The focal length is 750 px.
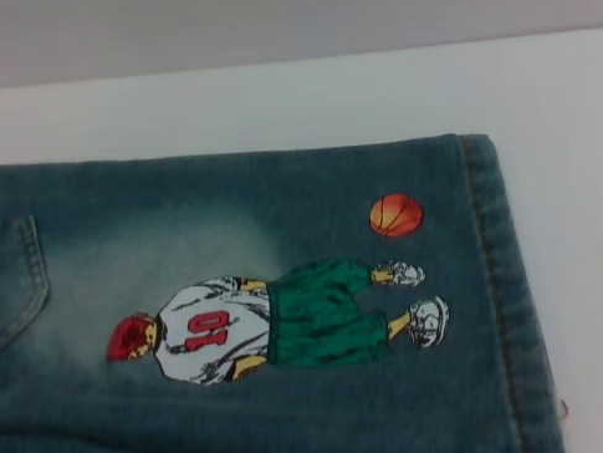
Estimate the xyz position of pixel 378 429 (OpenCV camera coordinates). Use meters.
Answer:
(0.033, 0.086, 0.320)

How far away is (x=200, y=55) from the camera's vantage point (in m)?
0.505

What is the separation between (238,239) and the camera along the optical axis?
41.0cm

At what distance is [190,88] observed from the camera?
0.507 meters

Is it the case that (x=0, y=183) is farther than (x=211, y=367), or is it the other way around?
(x=0, y=183)

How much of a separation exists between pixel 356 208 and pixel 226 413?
0.427ft

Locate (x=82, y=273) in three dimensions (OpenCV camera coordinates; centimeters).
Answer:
(-12.0, 2.5, 41.9)

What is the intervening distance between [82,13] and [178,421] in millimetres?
275

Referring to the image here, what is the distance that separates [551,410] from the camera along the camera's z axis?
0.306 meters

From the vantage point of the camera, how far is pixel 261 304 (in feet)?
1.244

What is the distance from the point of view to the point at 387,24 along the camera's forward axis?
471 mm

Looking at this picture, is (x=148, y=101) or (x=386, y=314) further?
(x=148, y=101)

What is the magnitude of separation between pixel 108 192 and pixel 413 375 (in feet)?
0.726

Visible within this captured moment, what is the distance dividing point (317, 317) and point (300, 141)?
131mm

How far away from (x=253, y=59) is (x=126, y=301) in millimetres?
194

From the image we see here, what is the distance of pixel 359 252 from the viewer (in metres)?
0.386

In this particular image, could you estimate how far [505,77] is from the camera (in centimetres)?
44.7

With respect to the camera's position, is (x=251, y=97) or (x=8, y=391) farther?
(x=251, y=97)

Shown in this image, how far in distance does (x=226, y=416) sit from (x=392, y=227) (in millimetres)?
128

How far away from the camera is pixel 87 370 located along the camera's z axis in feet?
1.239

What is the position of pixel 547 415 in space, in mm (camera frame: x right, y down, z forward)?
(99, 76, 305)
